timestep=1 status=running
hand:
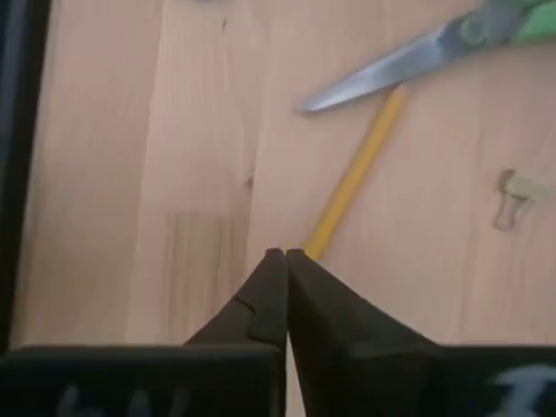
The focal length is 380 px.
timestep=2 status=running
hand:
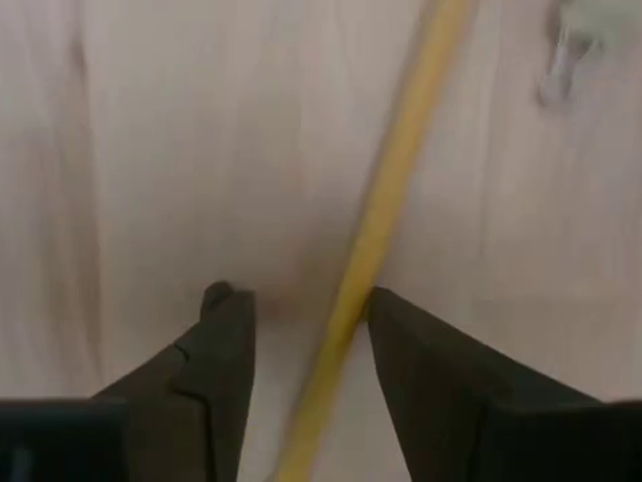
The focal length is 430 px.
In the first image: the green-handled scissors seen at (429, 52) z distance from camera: 15.9 cm.
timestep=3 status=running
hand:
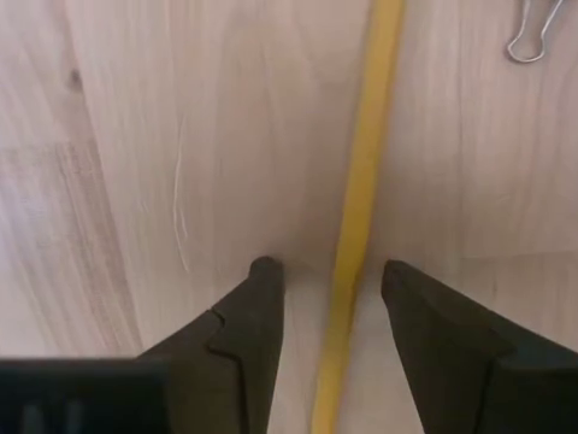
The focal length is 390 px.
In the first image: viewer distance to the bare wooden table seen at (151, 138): 15.4 cm.
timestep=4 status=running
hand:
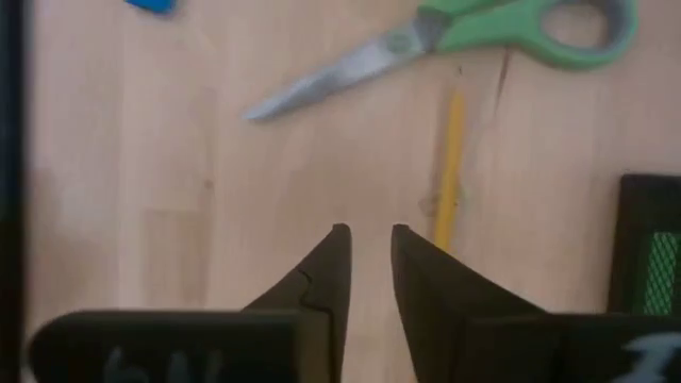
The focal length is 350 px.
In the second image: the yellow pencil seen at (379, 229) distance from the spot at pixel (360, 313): 2.1 cm.
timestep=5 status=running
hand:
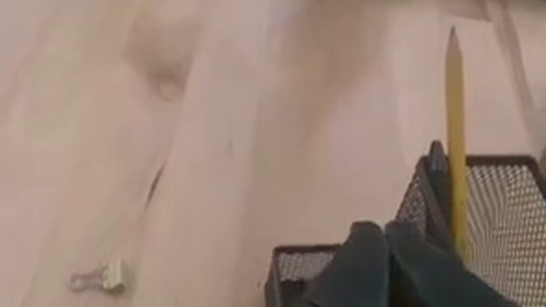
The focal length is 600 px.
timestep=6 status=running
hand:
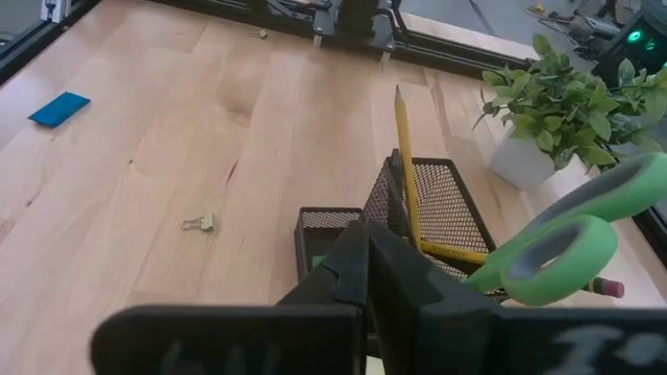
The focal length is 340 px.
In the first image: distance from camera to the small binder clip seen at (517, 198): 16.4 cm.
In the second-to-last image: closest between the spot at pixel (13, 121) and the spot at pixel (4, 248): The spot at pixel (4, 248).
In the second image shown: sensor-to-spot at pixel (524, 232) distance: 11.1 cm.
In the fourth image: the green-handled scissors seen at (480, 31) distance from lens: 15.5 cm.
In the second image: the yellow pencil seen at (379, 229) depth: 10.4 cm.
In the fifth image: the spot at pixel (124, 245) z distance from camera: 30.3 cm.
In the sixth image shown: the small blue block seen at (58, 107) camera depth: 31.2 cm.
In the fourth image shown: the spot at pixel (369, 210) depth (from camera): 17.0 cm.
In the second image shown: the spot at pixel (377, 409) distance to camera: 11.3 cm.
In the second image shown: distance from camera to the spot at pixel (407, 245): 10.6 cm.
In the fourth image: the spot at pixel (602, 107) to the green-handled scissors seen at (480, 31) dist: 7.2 cm.
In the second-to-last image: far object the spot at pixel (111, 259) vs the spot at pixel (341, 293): The spot at pixel (111, 259).
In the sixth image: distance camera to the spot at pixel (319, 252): 27.3 cm.
